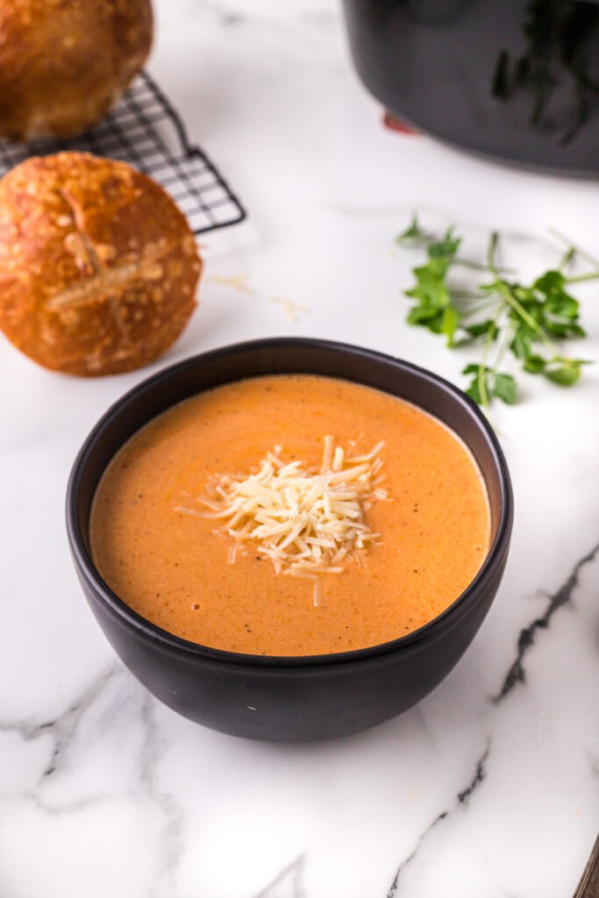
Quick check: how far is the black bowl located at x=310, y=676 from the shredded parmesan cheese located at x=299, y=510 (inches)? A rough figure will do. 3 inches
Estimate the true distance between the point at x=49, y=171 and the bowl rim located at x=285, y=660. Answer in inches. A rough figure will do. 11 inches
Q: distance between the point at x=555, y=402 and the point at x=367, y=268 (inches)? A rough figure will do. 5 inches
What's the camera depth reading for the bowl rim located at x=285, y=660 (inches)? A rough figure will do. 18 inches
I want to know how far the black bowl located at x=310, y=676 is from the camera. Answer in inches. A rough figure will do. 18 inches
What's the camera's distance to the shredded parmesan cheese located at x=299, y=510 (inches)? A rough figure will do. 20 inches
What's the distance to the point at x=49, y=171 from the camera position (inches)? A rough figure will do. 25 inches
